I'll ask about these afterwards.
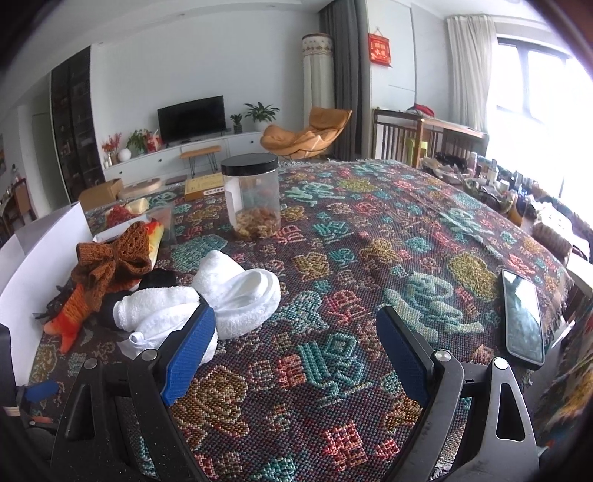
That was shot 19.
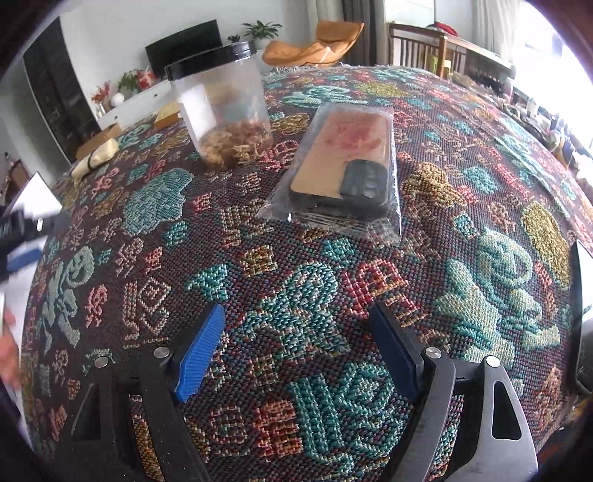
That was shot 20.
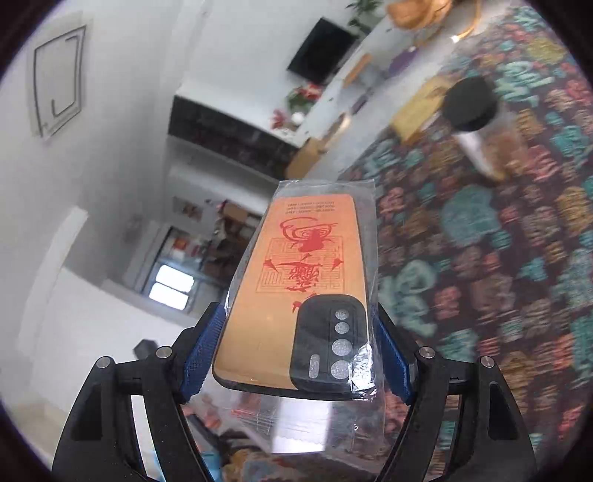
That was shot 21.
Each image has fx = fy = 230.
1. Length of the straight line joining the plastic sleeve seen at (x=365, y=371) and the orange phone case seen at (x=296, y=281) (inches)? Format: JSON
{"answer_in": 2.1}
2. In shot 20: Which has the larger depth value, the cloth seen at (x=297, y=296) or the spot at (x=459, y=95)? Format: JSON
{"answer": "spot at (x=459, y=95)"}
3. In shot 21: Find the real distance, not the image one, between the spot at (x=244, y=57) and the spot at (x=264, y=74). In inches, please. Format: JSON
{"answer_in": 14.7}
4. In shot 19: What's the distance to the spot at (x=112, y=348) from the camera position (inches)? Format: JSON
{"answer_in": 7.1}
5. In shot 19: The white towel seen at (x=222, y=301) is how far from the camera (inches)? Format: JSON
{"answer_in": 7.2}
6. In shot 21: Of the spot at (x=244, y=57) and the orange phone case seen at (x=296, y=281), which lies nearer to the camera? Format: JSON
{"answer": "orange phone case seen at (x=296, y=281)"}
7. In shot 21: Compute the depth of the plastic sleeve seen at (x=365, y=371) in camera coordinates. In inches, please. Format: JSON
{"answer_in": 3.0}
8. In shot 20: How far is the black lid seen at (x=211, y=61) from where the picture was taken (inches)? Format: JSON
{"answer_in": 5.0}
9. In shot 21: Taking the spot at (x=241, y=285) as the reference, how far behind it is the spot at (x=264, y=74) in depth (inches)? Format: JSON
{"answer_in": 88.0}
